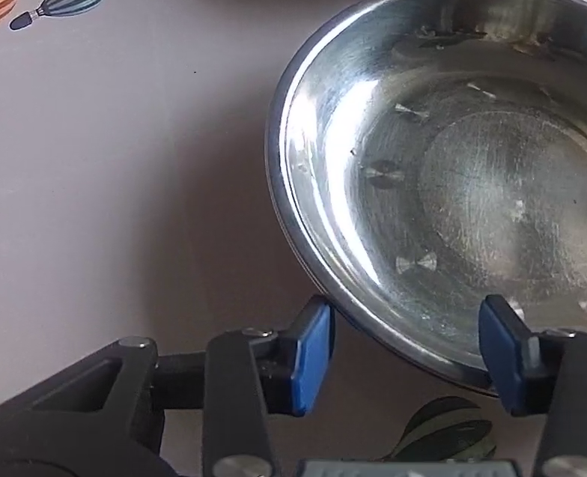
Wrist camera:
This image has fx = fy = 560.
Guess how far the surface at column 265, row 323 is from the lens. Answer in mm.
approx. 198mm
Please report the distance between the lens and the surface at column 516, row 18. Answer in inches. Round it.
approx. 8in
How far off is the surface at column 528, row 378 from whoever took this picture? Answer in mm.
approx. 98mm
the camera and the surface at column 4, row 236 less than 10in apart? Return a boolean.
true
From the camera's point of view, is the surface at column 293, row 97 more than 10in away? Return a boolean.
false
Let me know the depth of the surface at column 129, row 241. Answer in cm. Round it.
approx. 22cm
